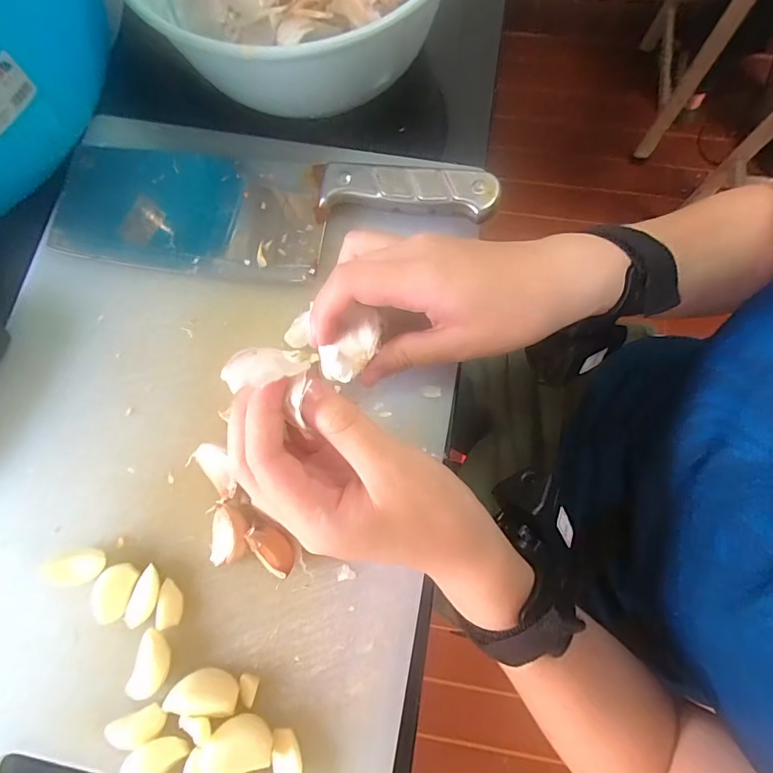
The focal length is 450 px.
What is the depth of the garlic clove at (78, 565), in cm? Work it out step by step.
Edges: (43, 577), (106, 557)
Physical span ~ 3.4 cm
Span in the image = sqrt((106 - 43)**2 + (577 - 557)**2) = 66 px
Depth = focal length * physical span / span in the image = 450 * 3.4 / 66 = 23.2 cm
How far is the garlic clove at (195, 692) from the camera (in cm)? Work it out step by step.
Edges: (166, 696), (238, 699)
Physical span ~ 3.5 cm
Span in the image = sqrt((238 - 166)**2 + (699 - 696)**2) = 72 px
Depth = focal length * physical span / span in the image = 450 * 3.5 / 72 = 21.9 cm
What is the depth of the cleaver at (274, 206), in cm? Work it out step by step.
Edges: (62, 195), (484, 220)
Physical span ~ 26.1 cm
Span in the image = sqrt((484 - 62)**2 + (220 - 195)**2) = 423 px
Depth = focal length * physical span / span in the image = 450 * 26.1 / 423 = 27.8 cm
